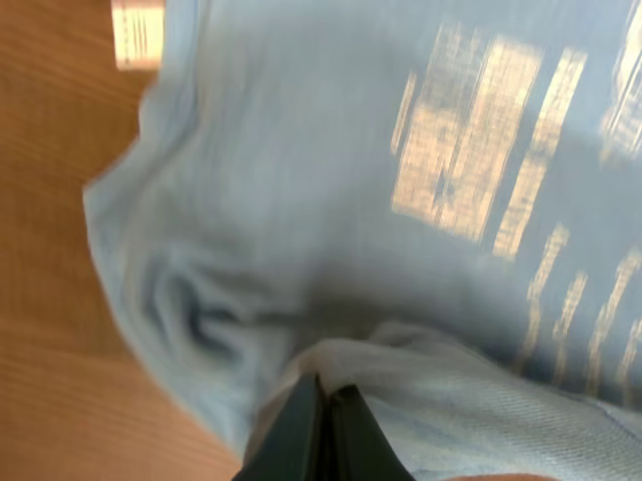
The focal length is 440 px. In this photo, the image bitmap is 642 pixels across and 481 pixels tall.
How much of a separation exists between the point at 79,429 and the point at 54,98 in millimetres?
179

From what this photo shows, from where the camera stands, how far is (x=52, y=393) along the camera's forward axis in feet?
0.789

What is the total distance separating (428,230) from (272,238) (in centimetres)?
7.9

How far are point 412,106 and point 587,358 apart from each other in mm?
164

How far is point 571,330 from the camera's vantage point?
0.227 meters

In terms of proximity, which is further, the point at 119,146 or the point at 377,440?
the point at 119,146

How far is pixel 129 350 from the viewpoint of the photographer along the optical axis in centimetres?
23.4

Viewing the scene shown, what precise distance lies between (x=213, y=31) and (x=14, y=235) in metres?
0.144

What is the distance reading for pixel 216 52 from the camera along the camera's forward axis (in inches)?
7.93

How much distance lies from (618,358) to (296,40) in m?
0.234

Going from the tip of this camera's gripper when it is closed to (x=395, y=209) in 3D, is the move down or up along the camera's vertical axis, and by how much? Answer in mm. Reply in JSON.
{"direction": "up", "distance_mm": 50}

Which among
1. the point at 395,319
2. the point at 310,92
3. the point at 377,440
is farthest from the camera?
the point at 395,319

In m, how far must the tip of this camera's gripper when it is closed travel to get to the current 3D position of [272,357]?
0.132

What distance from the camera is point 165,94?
8.11 inches

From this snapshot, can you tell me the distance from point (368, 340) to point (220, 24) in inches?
6.63

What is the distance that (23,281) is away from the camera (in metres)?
0.227

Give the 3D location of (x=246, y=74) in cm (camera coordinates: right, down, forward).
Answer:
(-3.5, -7.8, 20.3)

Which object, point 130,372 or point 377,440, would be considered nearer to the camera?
point 377,440

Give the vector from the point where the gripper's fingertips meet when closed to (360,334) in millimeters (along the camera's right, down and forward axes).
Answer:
(20, 15, 131)

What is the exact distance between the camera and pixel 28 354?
235 mm

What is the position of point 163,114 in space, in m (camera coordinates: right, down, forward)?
(-0.075, -0.060, 0.208)

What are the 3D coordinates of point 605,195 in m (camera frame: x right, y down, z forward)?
(0.141, -0.022, 0.212)

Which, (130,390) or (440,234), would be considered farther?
(130,390)

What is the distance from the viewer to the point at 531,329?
0.745 feet

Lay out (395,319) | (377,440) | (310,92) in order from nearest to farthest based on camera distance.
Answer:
(377,440)
(310,92)
(395,319)

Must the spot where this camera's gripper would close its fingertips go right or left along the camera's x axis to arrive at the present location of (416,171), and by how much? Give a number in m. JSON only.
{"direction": "right", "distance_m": 0.046}

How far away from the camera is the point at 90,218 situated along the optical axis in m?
0.219
